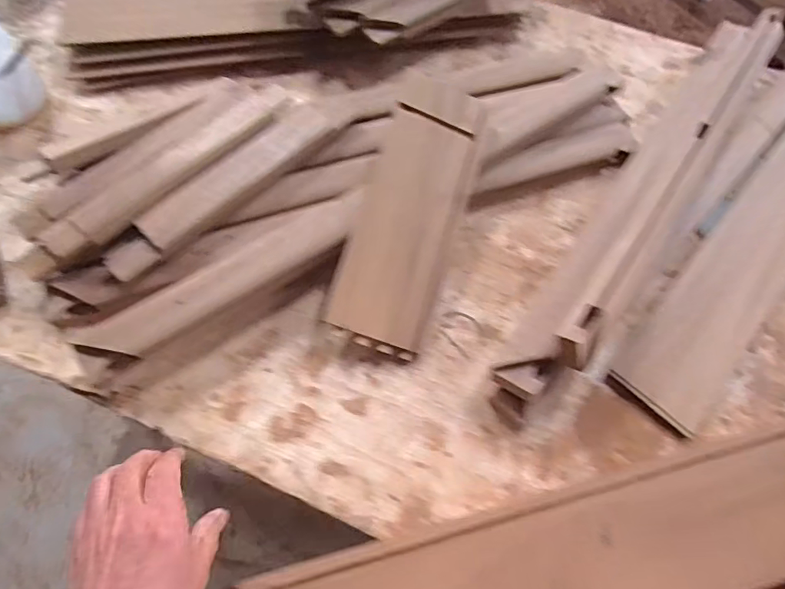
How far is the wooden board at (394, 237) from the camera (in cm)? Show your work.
Edge pixels: (451, 89), (366, 345)
Real size ≈ 29.9 cm
Apparent size = √((451 − 366)² + (345 − 89)²) = 270 px
Focal length ≈ 510 px
Distance = focal length × real size ÷ apparent size = 510 × 29.9 ÷ 270 = 56.5 cm
